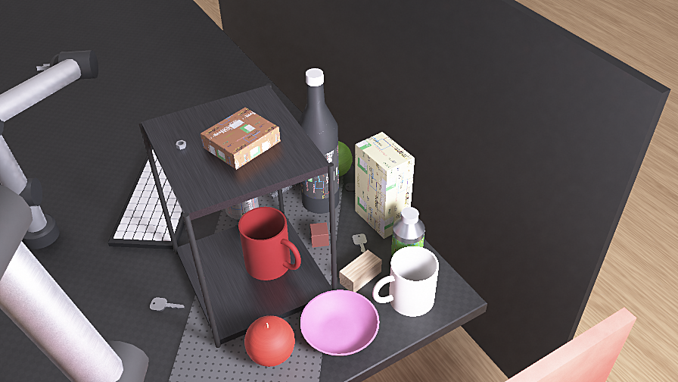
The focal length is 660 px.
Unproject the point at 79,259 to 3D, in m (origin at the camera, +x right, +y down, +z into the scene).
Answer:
(-0.484, 0.128, 1.223)

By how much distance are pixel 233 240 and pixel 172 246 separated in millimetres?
111

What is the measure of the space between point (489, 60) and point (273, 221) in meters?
0.551

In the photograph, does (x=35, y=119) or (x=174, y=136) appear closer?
(x=174, y=136)

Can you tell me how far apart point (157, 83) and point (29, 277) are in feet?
3.492

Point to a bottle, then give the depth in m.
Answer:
[325, 140], 1.176 m

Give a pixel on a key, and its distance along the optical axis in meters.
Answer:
(360,241), 1.240 meters

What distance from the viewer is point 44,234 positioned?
4.025 ft

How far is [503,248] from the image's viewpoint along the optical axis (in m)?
1.533

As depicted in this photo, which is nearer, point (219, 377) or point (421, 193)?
point (219, 377)

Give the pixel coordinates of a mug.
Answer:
(409,291)

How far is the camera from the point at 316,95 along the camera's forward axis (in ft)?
3.719

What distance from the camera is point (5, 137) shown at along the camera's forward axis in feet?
4.913

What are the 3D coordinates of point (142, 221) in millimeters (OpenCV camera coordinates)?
(-380, 59, 1269)

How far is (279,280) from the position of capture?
1158 millimetres

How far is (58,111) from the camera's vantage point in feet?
5.151

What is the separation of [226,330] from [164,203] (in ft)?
0.802

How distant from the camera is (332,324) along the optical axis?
3.609 ft

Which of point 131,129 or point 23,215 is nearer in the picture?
point 23,215

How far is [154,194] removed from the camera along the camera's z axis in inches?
52.18
